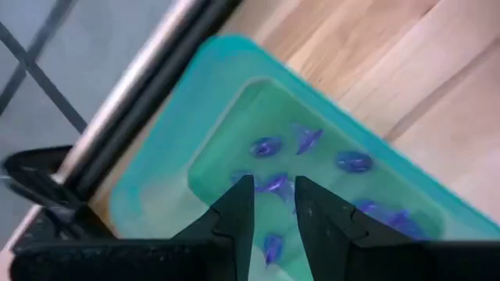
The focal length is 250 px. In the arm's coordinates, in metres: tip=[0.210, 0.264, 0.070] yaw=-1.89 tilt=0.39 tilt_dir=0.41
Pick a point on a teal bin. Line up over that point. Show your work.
Teal bin: at (156, 187)
Spot straight below the gripper: (294, 163)
Error right in the image ≈ -0.114 m
Error up in the image ≈ -0.024 m
Image right, in the arm's axes = (cos(yaw), sin(yaw)) = (cos(-1.89), sin(-1.89)) = (-0.314, -0.949)
Image up, in the arm's axes = (-sin(yaw), cos(yaw)) = (0.949, -0.314)
Move = error right × image right + error up × image up = -0.114 × (-0.314, -0.949) + (-0.024) × (0.949, -0.314) = (0.013, 0.116) m
New position = tip + move = (0.210, 0.264) + (0.013, 0.116) = (0.223, 0.380) m
Length of the move = √(0.013² + 0.116²) = 0.117 m
Lined up before moving (within 0.02 m)? 0.117 ≥ 0.02, so no
